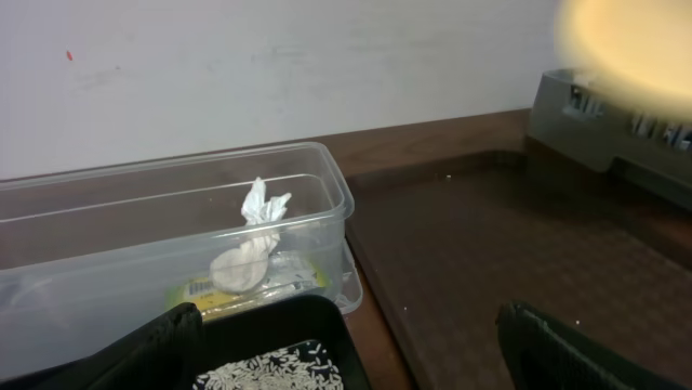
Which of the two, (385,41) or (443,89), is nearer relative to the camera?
(385,41)

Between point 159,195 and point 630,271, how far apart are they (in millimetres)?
446

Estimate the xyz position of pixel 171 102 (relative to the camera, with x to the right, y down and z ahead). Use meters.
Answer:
(-0.269, -0.141, 0.528)

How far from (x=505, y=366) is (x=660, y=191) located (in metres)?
0.329

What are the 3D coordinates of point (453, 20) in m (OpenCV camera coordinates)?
(0.172, -0.288, 0.574)

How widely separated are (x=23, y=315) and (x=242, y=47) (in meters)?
0.419

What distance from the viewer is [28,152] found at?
513 millimetres

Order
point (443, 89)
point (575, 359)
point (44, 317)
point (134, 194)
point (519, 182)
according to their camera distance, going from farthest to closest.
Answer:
point (443, 89)
point (519, 182)
point (134, 194)
point (44, 317)
point (575, 359)

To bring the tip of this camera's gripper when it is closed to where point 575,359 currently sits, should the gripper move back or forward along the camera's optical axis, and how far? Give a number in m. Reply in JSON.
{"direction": "back", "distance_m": 0.032}

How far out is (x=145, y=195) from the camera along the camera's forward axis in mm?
327

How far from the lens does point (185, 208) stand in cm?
34.6

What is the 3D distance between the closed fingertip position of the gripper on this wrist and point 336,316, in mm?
160

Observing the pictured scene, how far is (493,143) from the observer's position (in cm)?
56.5

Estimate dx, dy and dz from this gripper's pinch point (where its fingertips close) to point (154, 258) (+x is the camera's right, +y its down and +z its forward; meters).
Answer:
(-0.124, 0.006, 0.129)

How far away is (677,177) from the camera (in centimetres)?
38.9

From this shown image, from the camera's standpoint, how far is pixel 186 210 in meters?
0.348

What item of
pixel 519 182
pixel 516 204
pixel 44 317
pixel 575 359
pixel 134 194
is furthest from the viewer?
pixel 519 182

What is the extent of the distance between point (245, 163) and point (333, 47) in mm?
301

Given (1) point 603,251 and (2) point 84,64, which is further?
(2) point 84,64

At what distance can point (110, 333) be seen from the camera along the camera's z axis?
10.12 inches

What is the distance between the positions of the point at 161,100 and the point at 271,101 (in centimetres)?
16.2

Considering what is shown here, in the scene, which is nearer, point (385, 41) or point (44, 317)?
point (44, 317)

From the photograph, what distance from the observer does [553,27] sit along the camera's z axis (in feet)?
2.049

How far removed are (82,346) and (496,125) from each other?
640 millimetres

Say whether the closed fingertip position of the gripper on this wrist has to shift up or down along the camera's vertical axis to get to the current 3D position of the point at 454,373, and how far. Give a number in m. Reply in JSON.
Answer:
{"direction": "down", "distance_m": 0.091}

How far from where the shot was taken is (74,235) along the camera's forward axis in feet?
1.084

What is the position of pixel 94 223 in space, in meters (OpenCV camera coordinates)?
(-0.241, 0.026, 0.329)
